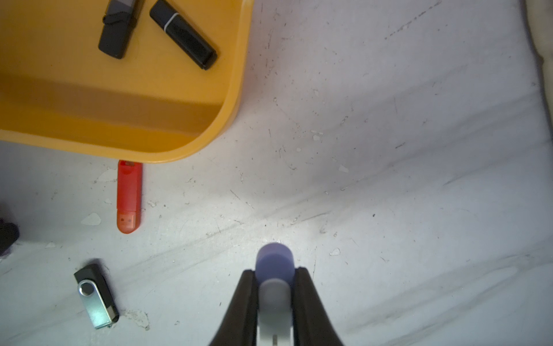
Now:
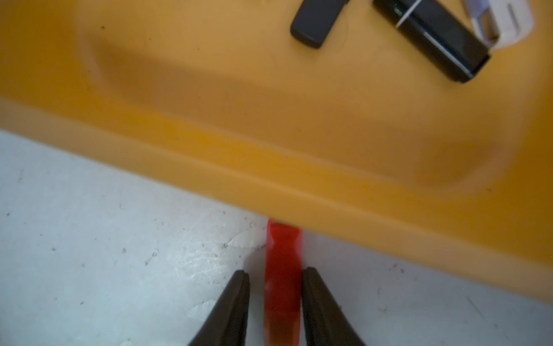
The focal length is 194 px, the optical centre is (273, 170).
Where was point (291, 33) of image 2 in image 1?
[102, 51]
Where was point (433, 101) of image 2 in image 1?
[195, 82]
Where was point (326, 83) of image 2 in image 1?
[132, 78]
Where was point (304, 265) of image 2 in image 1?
[144, 184]
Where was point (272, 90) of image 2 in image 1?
[101, 87]
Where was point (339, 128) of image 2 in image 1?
[144, 104]
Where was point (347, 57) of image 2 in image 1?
[142, 61]
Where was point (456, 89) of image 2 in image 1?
[206, 73]
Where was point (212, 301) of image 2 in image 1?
[94, 213]
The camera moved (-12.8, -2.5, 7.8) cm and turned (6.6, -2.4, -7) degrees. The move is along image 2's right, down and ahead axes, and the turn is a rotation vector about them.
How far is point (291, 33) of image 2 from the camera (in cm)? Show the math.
Same point in image 1: (102, 51)
Lens distortion: small, but non-square pixels can throw off triangulation
Depth by eye ≈ 9.3 cm
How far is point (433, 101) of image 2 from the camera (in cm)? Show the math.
Same point in image 1: (195, 82)
Lens distortion: small, but non-square pixels can throw off triangulation
Depth by eye ≈ 9.4 cm
